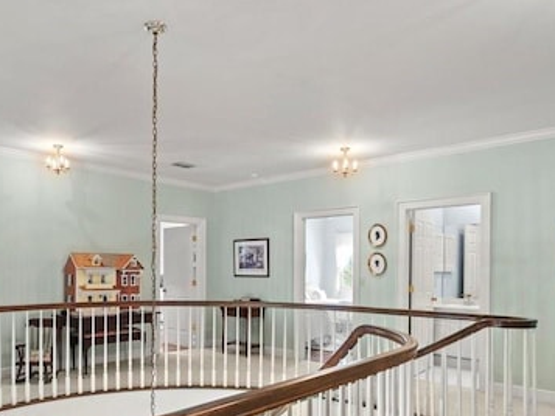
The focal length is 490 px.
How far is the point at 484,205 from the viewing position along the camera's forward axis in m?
5.67

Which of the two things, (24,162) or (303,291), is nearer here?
(24,162)

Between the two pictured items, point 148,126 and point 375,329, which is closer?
point 375,329

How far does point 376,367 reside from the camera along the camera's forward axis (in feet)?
6.28

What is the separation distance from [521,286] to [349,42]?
3456mm

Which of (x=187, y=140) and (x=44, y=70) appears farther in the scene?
(x=187, y=140)

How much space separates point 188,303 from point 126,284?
124 centimetres

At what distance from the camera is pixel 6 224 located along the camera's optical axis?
557 centimetres

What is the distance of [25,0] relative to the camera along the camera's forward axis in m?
2.64

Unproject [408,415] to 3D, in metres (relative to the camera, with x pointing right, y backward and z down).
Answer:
(0.60, -2.24, 0.96)

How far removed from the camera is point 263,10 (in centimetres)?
285

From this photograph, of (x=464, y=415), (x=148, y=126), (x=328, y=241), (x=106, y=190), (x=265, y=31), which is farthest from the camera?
(x=328, y=241)

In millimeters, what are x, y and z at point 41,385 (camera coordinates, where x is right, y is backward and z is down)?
(-2209, -4236, 1658)

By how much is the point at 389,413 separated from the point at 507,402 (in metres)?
1.61

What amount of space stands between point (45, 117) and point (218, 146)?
6.32ft

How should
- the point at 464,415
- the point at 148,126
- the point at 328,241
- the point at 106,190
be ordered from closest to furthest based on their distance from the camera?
the point at 464,415 < the point at 148,126 < the point at 106,190 < the point at 328,241

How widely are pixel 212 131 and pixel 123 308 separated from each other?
2.19 metres

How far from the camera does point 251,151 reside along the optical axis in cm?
602

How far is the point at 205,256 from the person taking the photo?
8.20 meters

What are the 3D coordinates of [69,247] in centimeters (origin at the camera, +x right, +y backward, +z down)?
(-273, -618, 52)

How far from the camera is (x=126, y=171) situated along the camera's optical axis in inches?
273

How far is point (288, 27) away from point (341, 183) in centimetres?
394

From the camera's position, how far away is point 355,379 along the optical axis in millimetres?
1774
